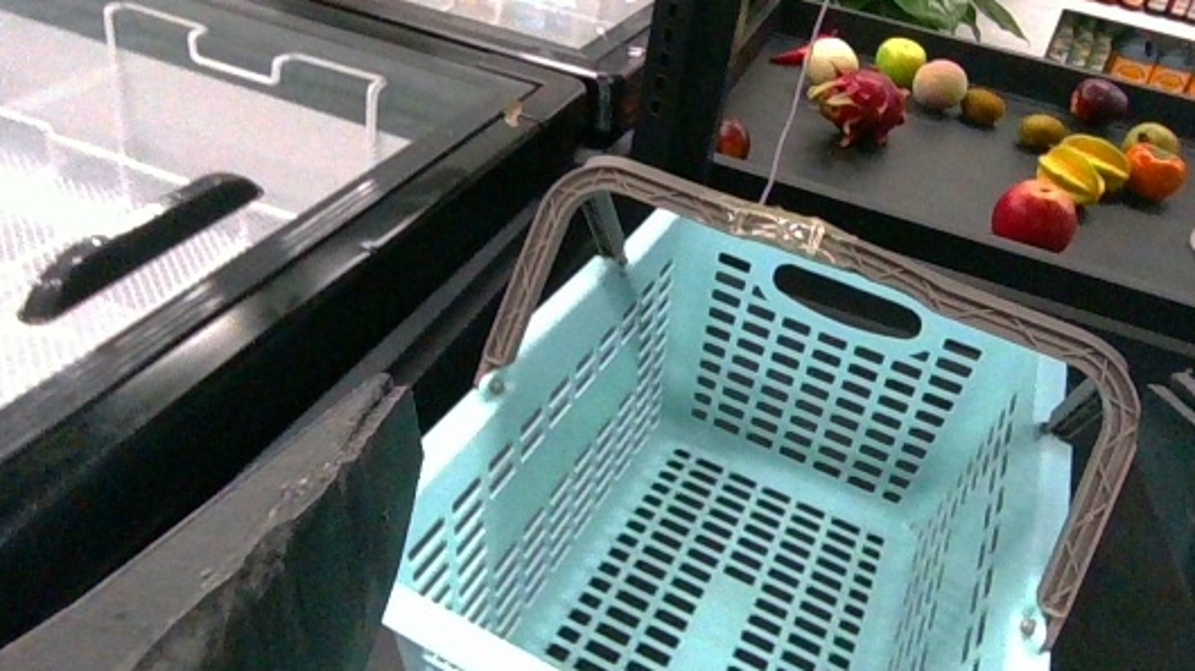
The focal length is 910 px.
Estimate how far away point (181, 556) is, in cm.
6.9
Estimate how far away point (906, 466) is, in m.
0.664
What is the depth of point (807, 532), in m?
0.655
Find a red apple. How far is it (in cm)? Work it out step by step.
Pixel: (1035, 213)
Endpoints: (996, 201), (1076, 224)
Apparent size = sqrt((1076 - 996)^2 + (224 - 201)^2) = 83 px
True size: about 9.5 cm
Depth = focal length * true size / apparent size = 910 * 9.5 / 83 = 104.2 cm
